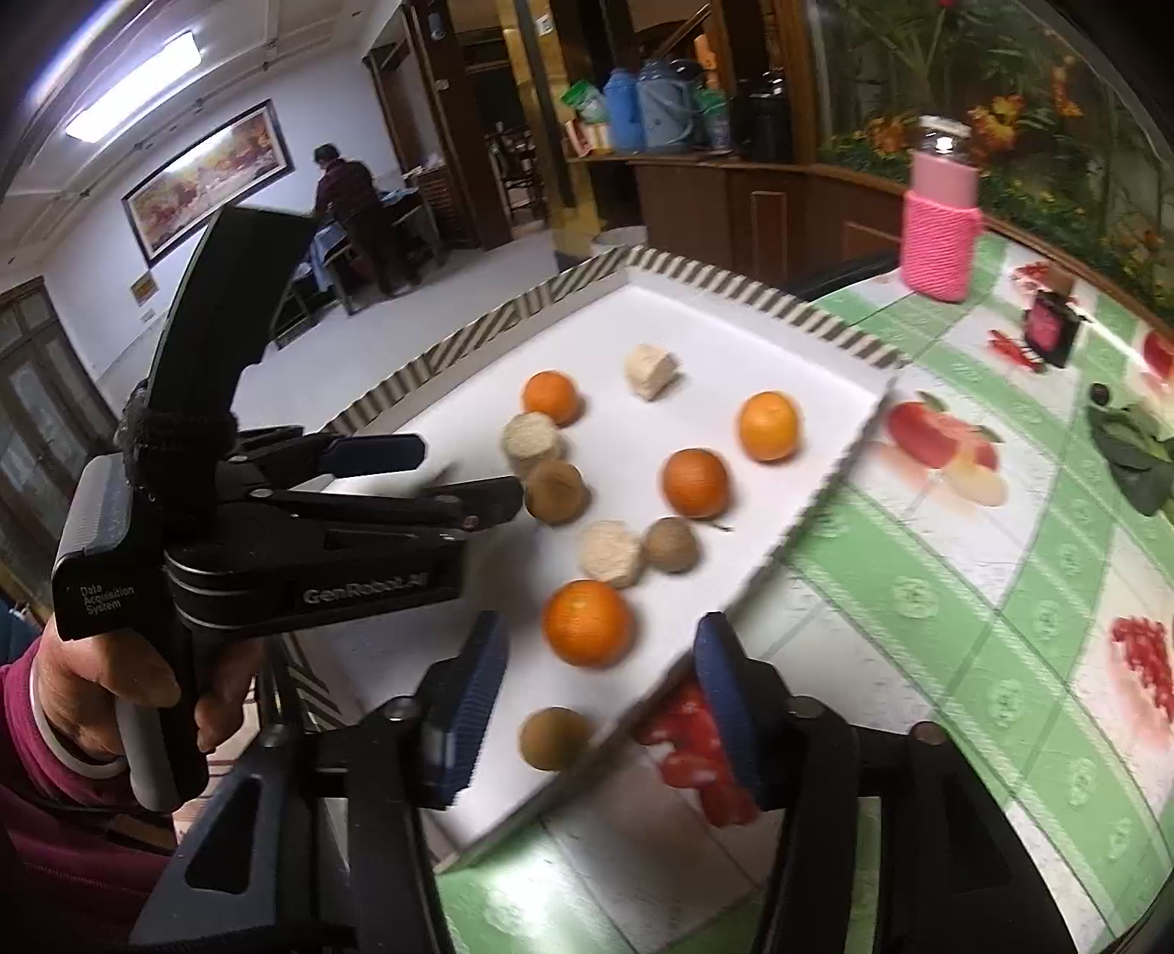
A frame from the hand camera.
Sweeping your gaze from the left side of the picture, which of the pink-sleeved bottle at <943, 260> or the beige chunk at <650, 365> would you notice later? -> the pink-sleeved bottle
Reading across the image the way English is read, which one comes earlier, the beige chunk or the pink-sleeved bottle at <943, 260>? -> the beige chunk
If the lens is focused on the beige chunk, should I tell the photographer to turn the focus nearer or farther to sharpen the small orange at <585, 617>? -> nearer
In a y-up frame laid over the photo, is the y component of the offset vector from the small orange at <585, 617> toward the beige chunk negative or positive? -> positive
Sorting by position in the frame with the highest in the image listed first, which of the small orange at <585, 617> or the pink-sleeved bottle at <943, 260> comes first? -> the pink-sleeved bottle
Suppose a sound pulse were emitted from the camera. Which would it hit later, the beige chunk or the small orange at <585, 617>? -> the beige chunk
